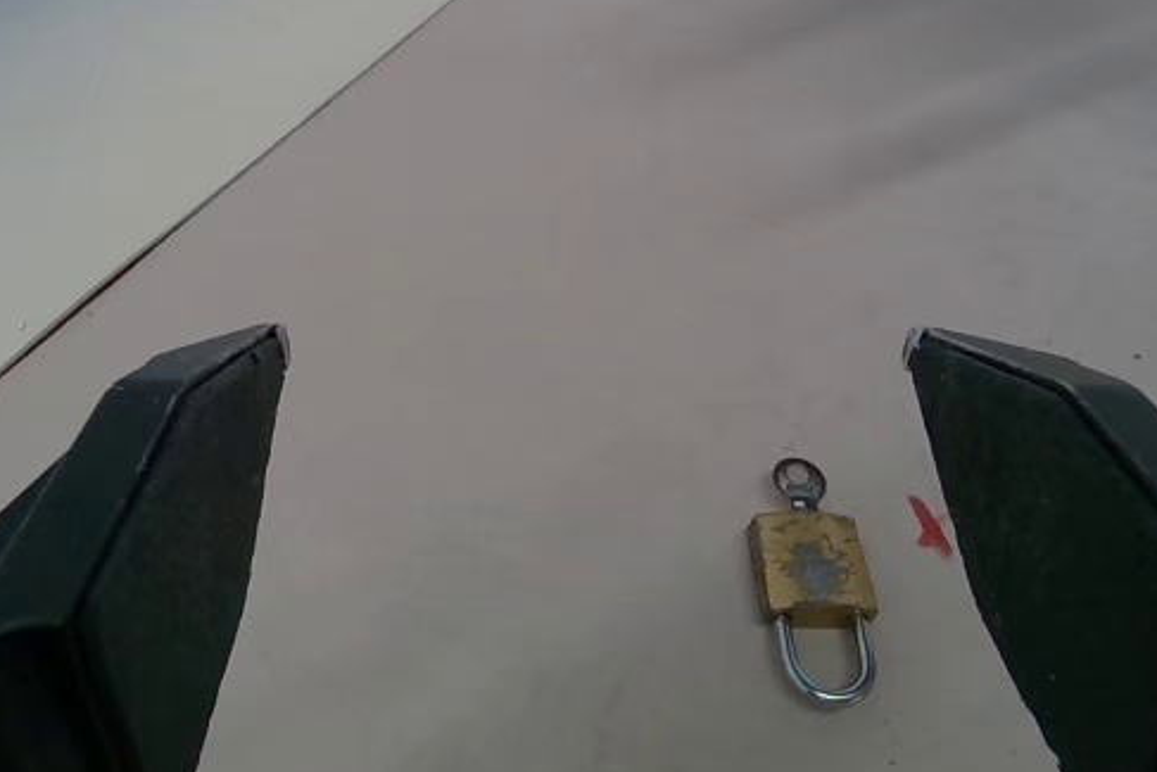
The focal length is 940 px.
Physically, the brass padlock is about 54 mm in length.
Looking through the camera, the brass padlock is about 195 mm away.
